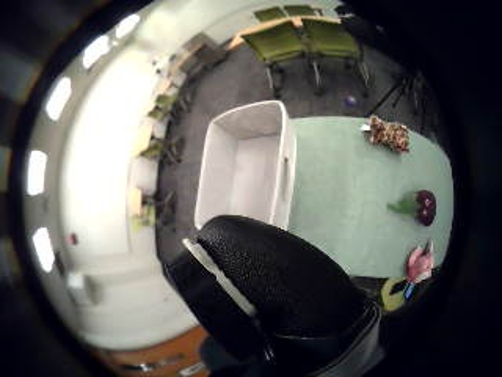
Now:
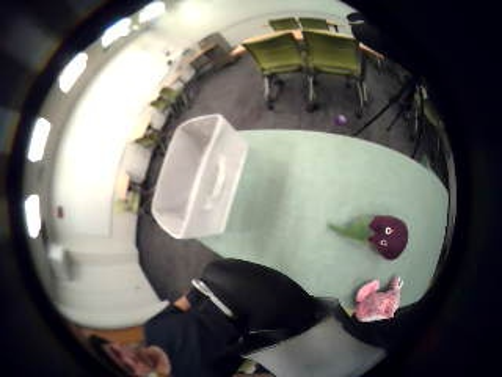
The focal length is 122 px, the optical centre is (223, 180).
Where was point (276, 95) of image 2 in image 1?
[281, 83]
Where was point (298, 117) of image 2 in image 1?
[309, 103]
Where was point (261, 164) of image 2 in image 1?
[315, 151]
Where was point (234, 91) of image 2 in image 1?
[234, 87]
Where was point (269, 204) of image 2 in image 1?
[333, 192]
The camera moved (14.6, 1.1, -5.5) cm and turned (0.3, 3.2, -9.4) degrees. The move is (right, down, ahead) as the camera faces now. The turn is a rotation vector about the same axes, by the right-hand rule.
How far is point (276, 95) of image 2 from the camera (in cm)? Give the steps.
Match in image 1: (281, 83)
Lens distortion: too large to triangulate
Depth ≈ 121.6 cm
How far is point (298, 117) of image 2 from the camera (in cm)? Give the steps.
Match in image 1: (309, 103)
Lens distortion: too large to triangulate
Depth ≈ 101.0 cm
